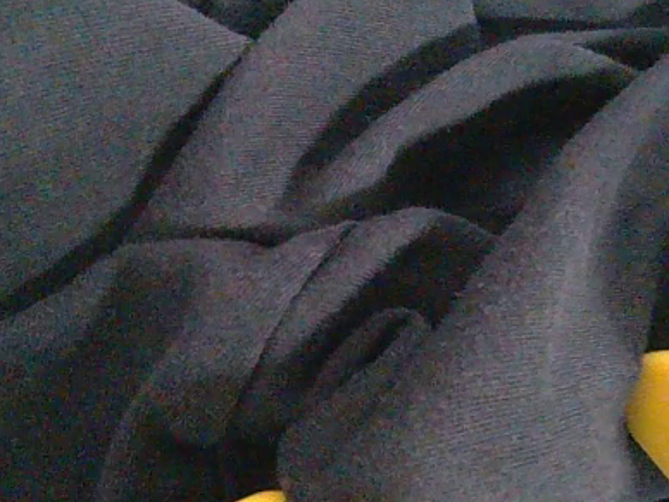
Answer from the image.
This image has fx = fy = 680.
Looking at this photo, what's the depth of the spot at pixel (x=431, y=35) in cm?

13.6 cm

Give me the range from the camera to the spot at pixel (x=414, y=464). Give it in cm.

8.2 cm

how far is the spot at pixel (x=38, y=102) from the spot at pixel (x=431, y=35) in real life
Give it in cm.

7.7 cm

please estimate depth for the spot at pixel (x=93, y=218)
Give it in cm.

9.9 cm

